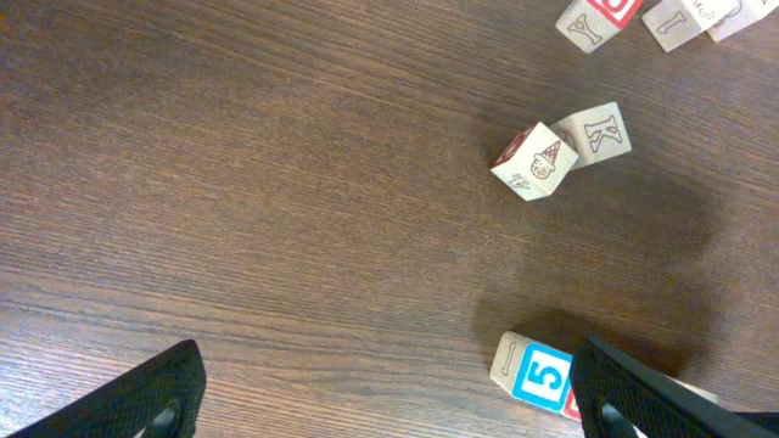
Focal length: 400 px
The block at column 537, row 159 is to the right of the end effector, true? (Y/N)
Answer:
Y
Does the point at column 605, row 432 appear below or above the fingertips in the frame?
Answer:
below
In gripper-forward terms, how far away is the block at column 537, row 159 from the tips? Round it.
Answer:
5 inches
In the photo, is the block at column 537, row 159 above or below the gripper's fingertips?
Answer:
above
